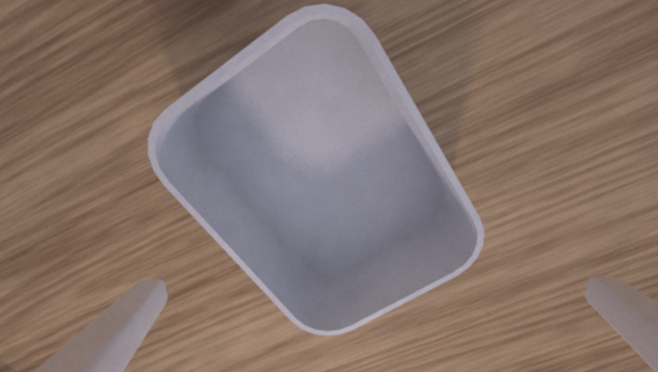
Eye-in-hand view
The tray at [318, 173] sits 16 cm from the camera.
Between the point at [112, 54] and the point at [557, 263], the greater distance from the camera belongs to the point at [557, 263].
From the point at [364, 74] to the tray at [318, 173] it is 5 cm.
